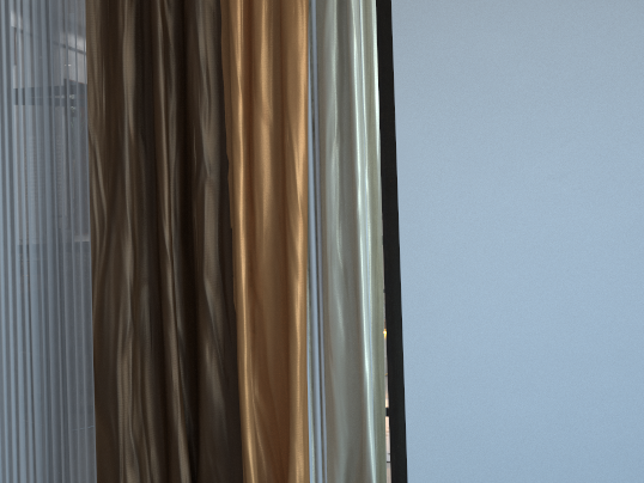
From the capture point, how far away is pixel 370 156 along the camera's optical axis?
2.97 metres

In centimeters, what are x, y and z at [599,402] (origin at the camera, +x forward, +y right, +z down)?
(294, 75, 44)

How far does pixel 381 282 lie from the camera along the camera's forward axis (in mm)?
2954

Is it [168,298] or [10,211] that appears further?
[10,211]

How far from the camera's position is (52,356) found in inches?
124

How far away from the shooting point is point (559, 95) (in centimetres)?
293

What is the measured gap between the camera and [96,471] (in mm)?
3133

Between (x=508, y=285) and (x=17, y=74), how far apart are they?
1.58 metres

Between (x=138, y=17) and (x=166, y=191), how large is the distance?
0.51 m

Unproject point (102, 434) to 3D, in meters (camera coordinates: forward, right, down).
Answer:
(2.94, -0.61, 0.53)

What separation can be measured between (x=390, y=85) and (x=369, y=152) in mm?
342

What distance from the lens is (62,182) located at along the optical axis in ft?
10.3

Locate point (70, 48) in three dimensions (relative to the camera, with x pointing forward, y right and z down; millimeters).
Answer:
(3112, -750, -575)

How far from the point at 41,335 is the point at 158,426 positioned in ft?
1.59

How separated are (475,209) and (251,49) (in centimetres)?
77

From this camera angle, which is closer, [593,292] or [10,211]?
[593,292]

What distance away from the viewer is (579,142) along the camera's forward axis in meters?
2.92

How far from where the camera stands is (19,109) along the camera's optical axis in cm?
314

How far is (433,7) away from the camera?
9.76 ft

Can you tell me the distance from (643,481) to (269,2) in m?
1.67

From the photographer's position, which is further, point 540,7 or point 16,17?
point 16,17
